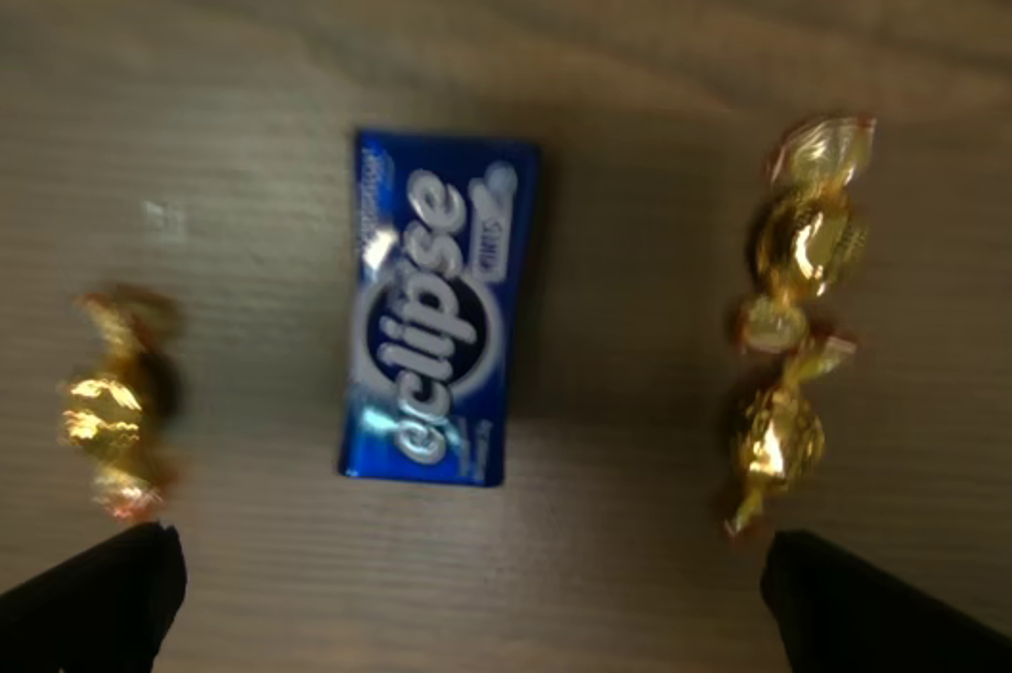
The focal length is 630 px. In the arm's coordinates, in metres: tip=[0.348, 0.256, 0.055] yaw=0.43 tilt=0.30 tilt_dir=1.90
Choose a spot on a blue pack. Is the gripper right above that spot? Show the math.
Blue pack: at (440, 331)
Going straight down, the gripper lands at: (477, 440)
Error right in the image ≈ -0.008 m
Error up in the image ≈ 0.025 m
Image right, in the arm's axes = (cos(yaw), sin(yaw)) = (cos(0.43), sin(0.43)) = (0.909, 0.417)
Image up, in the arm's axes = (-sin(yaw), cos(yaw)) = (-0.417, 0.909)
Move = error right * image right + error up * image up = -0.008 * (0.909, 0.417) + 0.025 * (-0.417, 0.909) = (-0.018, 0.019) m
Target = tip + move = (0.348, 0.256) + (-0.018, 0.019) = (0.330, 0.275) m
Length of the move = sqrt((-0.018)^2 + 0.019^2) = 0.026 m
Lined up (within 0.02 m)? 0.026 >= 0.02, so no
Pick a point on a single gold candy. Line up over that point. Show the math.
Single gold candy: at (117, 408)
Going straight down, the gripper lands at: (477, 440)
Error right in the image ≈ -0.086 m
Error up in the image ≈ 0.001 m
Image right, in the arm's axes = (cos(yaw), sin(yaw)) = (cos(0.43), sin(0.43)) = (0.909, 0.417)
Image up, in the arm's axes = (-sin(yaw), cos(yaw)) = (-0.417, 0.909)
Move = error right * image right + error up * image up = -0.086 * (0.909, 0.417) + 0.001 * (-0.417, 0.909) = (-0.079, -0.035) m
Target = tip + move = (0.348, 0.256) + (-0.079, -0.035) = (0.269, 0.221) m
Length of the move = sqrt((-0.079)^2 + (-0.035)^2) = 0.086 m
Lined up to begin with (within 0.02 m)? 0.086 >= 0.02, so no
